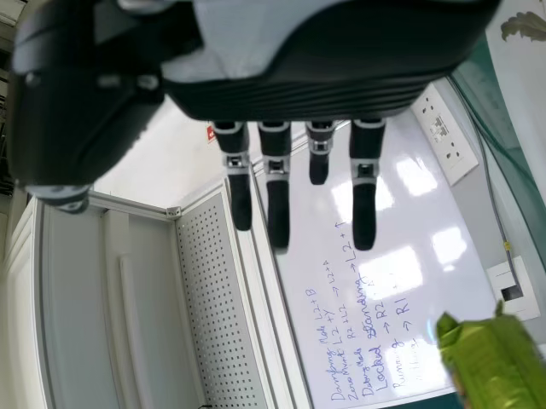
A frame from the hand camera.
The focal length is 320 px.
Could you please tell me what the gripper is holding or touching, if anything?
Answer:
Nothing visible
From where this photo was taken, how far away is point [180, 304]? Report lengths in cm.
Answer:
63.1 cm
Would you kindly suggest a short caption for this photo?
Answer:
Robot hand before a whiteboard
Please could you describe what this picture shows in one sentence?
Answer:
A black and grey robotic hand with its fingers extended appears in front of a whiteboard with handwritten notes, with a perforated panel on the left and wall sockets and a shiny green object on the right.
What is the distance between the camera and the whiteboard at [341, 298]? Report lengths in cm.
Answer:
51.6 cm
